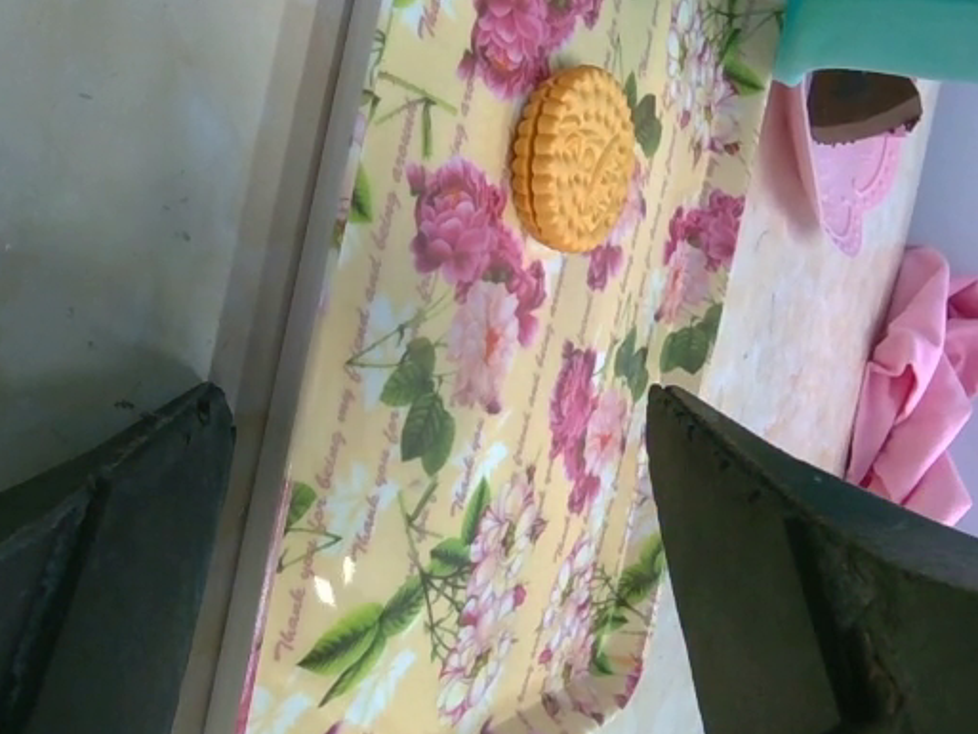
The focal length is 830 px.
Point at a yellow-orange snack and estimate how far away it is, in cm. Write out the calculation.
Pixel: (574, 126)
Endpoints: (572, 69), (572, 252)
Size in pixels = 252 - 69 = 183 px
Actual size ≈ 4.6 cm
Depth = focal length * actual size / size in pixels = 830 * 4.6 / 183 = 20.9 cm
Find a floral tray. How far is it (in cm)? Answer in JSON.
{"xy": [469, 550], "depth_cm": 22.5}
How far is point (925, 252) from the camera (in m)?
0.724
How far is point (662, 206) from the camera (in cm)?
28.6
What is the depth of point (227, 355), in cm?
15.3
